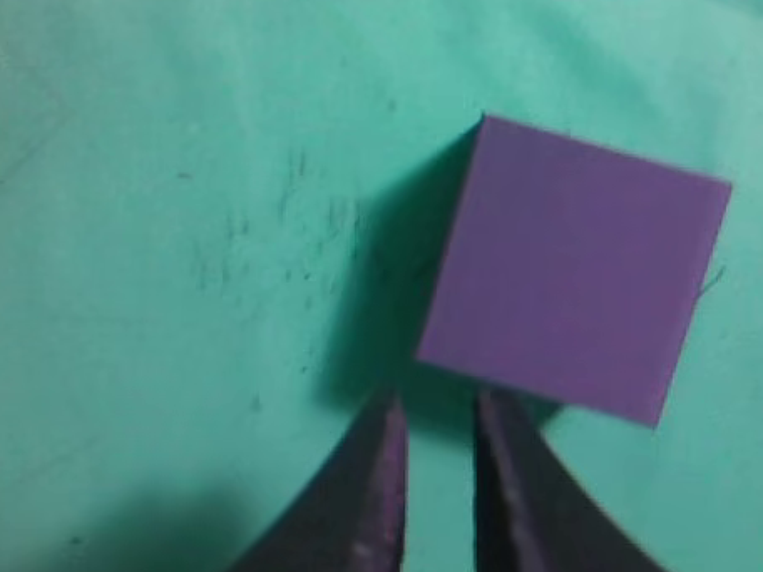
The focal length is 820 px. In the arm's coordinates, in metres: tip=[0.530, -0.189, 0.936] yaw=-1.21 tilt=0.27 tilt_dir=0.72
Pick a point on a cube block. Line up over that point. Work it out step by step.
Cube block: pixel (574, 270)
Spot straight below the gripper: (453, 284)
Gap right in the picture ≈ 0.026 m
Gap up in the picture ≈ 0.003 m
Picture right, in the arm's axes = (cos(yaw), sin(yaw)) = (cos(-1.21), sin(-1.21)) = (0.353, -0.936)
Picture up, in the arm's axes = (-sin(yaw), cos(yaw)) = (0.936, 0.353)
Move = gap right · picture right + gap up · picture up = 0.026 · (0.353, -0.936) + 0.003 · (0.936, 0.353) = (0.012, -0.023) m
Target = tip + move = (0.530, -0.189) + (0.012, -0.023) = (0.542, -0.212) m
Distance to move = √(0.012² + (-0.023)²) = 0.026 m
Lined up before the move (within 0.02 m)? 0.026 ≥ 0.02, so no
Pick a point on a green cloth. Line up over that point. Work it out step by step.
Green cloth: pixel (238, 42)
Spot straight below the gripper: (453, 284)
Gap right in the picture ≈ -0.061 m
Gap up in the picture ≈ 0.053 m
Picture right, in the arm's axes = (cos(yaw), sin(yaw)) = (cos(-1.21), sin(-1.21)) = (0.353, -0.936)
Picture up, in the arm's axes = (-sin(yaw), cos(yaw)) = (0.936, 0.353)
Move = gap right · picture right + gap up · picture up = -0.061 · (0.353, -0.936) + 0.053 · (0.936, 0.353) = (0.028, 0.076) m
Target = tip + move = (0.530, -0.189) + (0.028, 0.076) = (0.558, -0.113) m
Distance to move = √(0.028² + 0.076²) = 0.081 m
Lined up before the move (within 0.02 m)? 0.081 ≥ 0.02, so no
